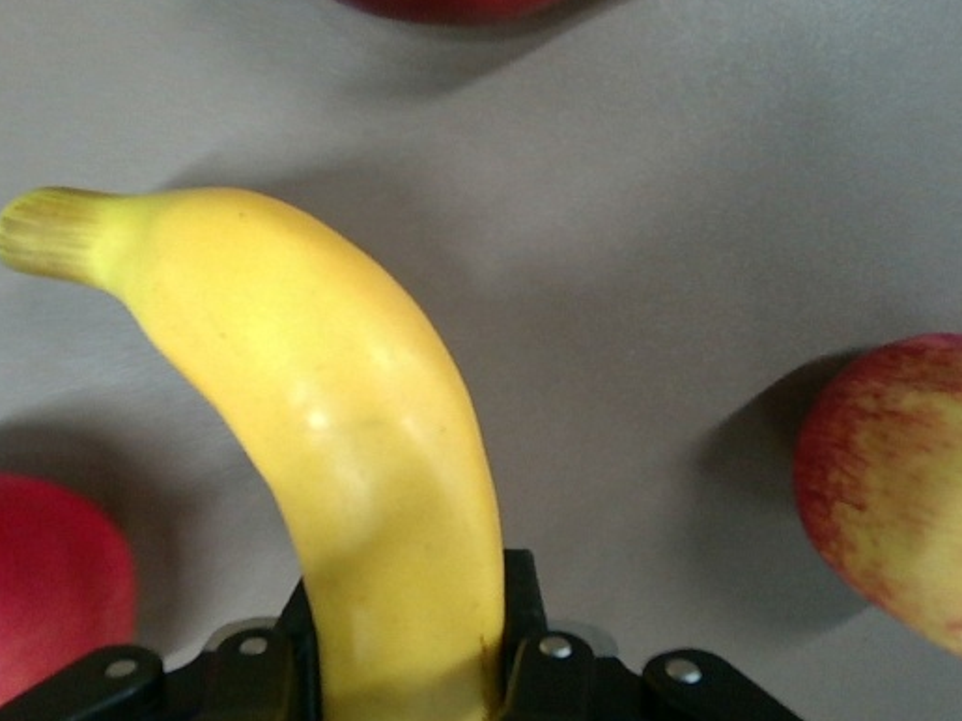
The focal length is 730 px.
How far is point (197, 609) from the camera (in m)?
0.20
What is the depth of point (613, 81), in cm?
18.0
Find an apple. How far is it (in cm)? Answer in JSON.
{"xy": [929, 445], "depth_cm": 14.3}
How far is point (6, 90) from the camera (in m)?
0.18
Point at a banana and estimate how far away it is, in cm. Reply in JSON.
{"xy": [318, 359], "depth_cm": 11.6}
